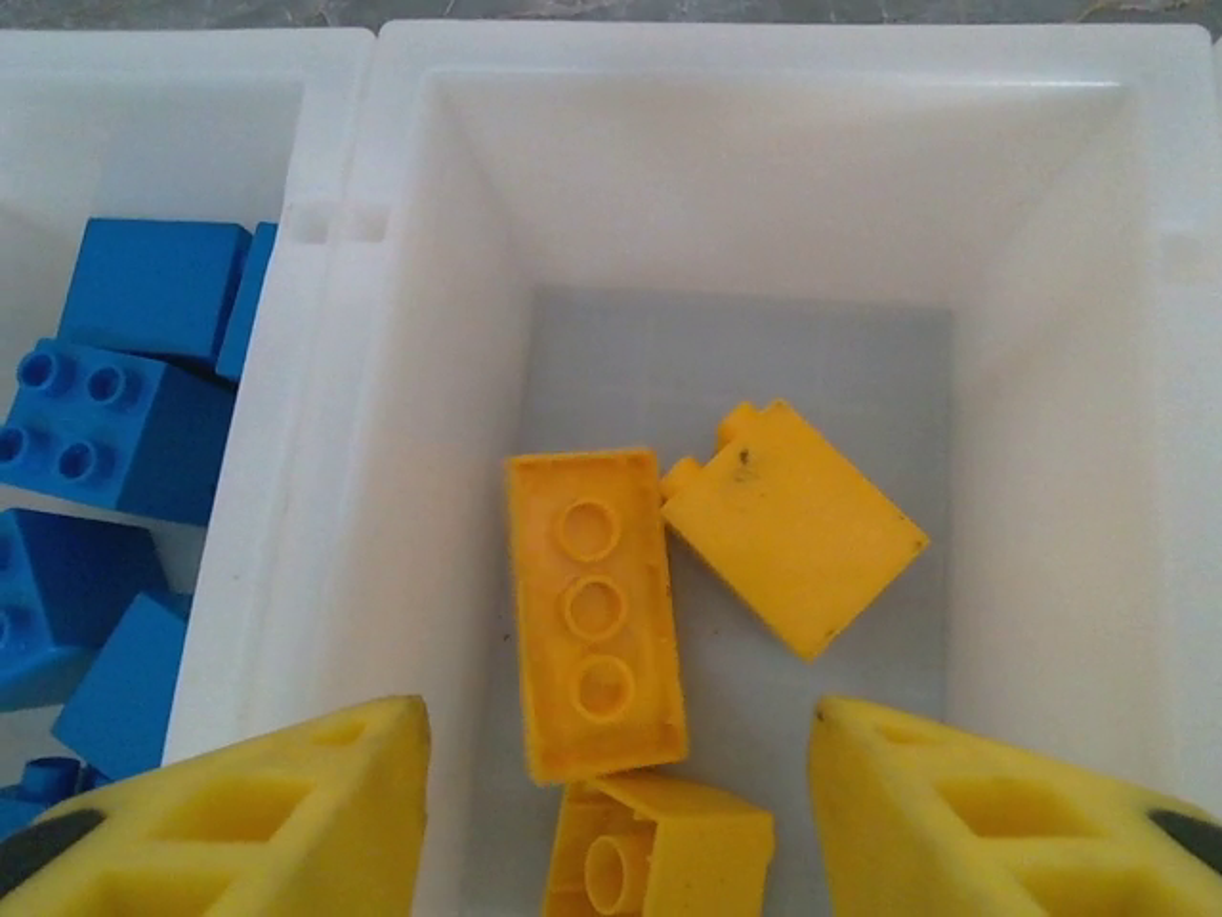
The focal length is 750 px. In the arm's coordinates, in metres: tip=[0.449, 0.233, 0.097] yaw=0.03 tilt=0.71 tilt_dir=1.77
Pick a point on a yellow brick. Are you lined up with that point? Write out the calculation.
Yellow brick: pixel (652, 845)
Where the gripper would land if lowered vertically: (651, 707)
Gap right in the image ≈ -0.002 m
Gap up in the image ≈ -0.024 m
Image right, in the arm's axes = (cos(yaw), sin(yaw)) = (cos(0.03), sin(0.03)) = (1.000, 0.030)
Image up, in the arm's axes = (-sin(yaw), cos(yaw)) = (-0.030, 1.000)
Move = gap right × image right + gap up × image up = -0.002 × (1.000, 0.030) + (-0.024) × (-0.030, 1.000) = (-0.001, -0.024) m
Goal = tip + move = (0.449, 0.233) + (-0.001, -0.024) = (0.448, 0.209) m
Length of the move = √((-0.001)² + (-0.024)²) = 0.024 m
Lined up (within 0.02 m)? 0.024 ≥ 0.02, so no
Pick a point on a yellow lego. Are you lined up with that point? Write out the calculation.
Yellow lego: pixel (778, 514)
Where the gripper would land if lowered vertically: (651, 707)
Gap right in the image ≈ 0.023 m
Gap up in the image ≈ 0.033 m
Image right, in the arm's axes = (cos(yaw), sin(yaw)) = (cos(0.03), sin(0.03)) = (1.000, 0.030)
Image up, in the arm's axes = (-sin(yaw), cos(yaw)) = (-0.030, 1.000)
Move = gap right × image right + gap up × image up = 0.023 × (1.000, 0.030) + 0.033 × (-0.030, 1.000) = (0.022, 0.034) m
Goal = tip + move = (0.449, 0.233) + (0.022, 0.034) = (0.471, 0.267) m
Length of the move = √(0.022² + 0.034²) = 0.040 m
Lined up (within 0.02 m)? 0.040 ≥ 0.02, so no
